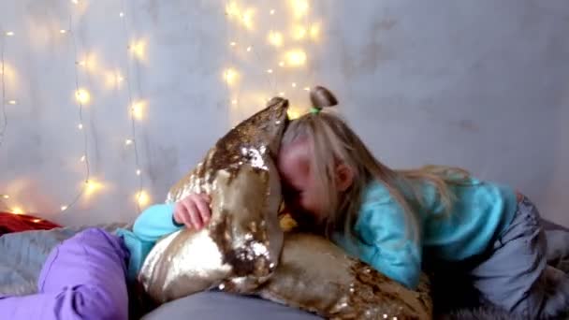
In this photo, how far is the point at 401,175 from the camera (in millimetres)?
1281

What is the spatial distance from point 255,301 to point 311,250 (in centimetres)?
13

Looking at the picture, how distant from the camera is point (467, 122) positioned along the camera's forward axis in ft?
6.73

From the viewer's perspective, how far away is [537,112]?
2.02 meters

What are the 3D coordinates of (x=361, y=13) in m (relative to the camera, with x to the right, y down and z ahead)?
(0.25, -0.48, 2.01)

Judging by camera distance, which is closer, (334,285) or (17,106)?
(334,285)

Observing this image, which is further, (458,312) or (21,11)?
(21,11)

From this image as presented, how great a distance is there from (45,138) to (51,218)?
271 mm

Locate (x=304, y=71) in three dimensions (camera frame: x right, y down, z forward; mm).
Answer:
(67, -293, 2039)

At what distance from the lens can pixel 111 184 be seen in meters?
2.08

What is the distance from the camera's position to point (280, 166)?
1.17m

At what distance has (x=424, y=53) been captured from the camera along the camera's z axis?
2014 mm

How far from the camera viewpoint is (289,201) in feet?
3.92

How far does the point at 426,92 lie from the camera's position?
2035 mm

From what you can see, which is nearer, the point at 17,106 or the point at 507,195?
the point at 507,195

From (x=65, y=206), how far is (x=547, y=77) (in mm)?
1653

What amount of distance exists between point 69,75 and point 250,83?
59 cm

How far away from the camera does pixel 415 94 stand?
2037 millimetres

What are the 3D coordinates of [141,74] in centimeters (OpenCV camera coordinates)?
(-47, -28, 203)

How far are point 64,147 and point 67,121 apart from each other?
0.29ft

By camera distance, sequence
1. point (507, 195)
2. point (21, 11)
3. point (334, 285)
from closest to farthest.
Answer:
point (334, 285) < point (507, 195) < point (21, 11)

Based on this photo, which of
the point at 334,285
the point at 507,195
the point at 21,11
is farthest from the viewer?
the point at 21,11

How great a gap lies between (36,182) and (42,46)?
0.45 m
